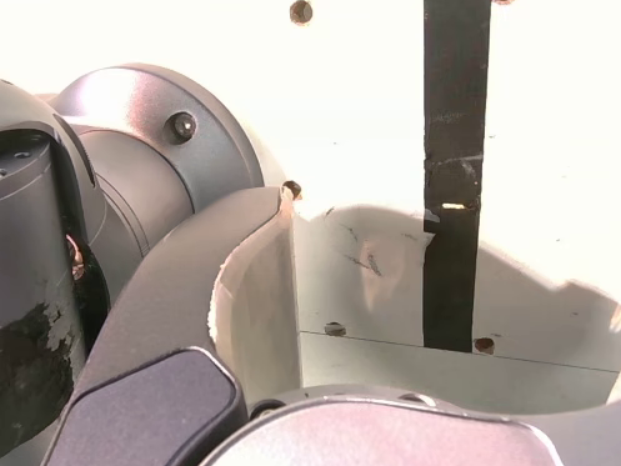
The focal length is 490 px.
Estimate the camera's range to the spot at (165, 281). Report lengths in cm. 8.6cm.
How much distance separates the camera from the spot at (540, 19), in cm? 15.0cm.
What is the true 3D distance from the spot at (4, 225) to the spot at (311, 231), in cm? 12.5cm.
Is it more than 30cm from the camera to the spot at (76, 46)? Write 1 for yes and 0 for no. 0
